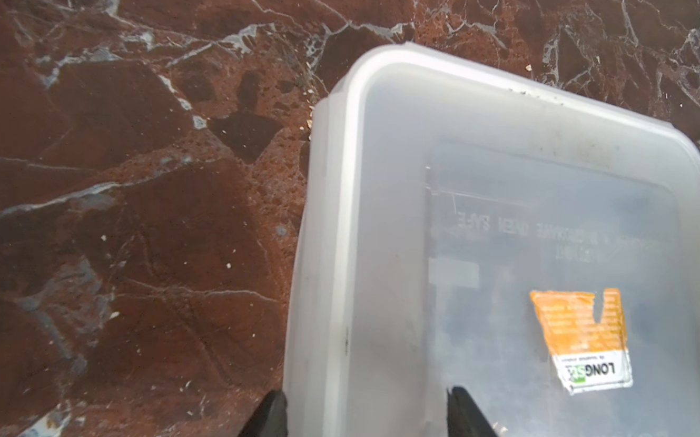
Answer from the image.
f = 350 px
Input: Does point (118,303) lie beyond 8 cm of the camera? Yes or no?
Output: Yes
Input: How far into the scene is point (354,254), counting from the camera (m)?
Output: Around 0.098 m
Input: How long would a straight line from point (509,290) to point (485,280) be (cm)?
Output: Around 0.9 cm
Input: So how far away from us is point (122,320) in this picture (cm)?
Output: Around 14.4 cm
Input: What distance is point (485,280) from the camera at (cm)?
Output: Around 10.8 cm
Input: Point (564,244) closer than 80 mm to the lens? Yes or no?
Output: No
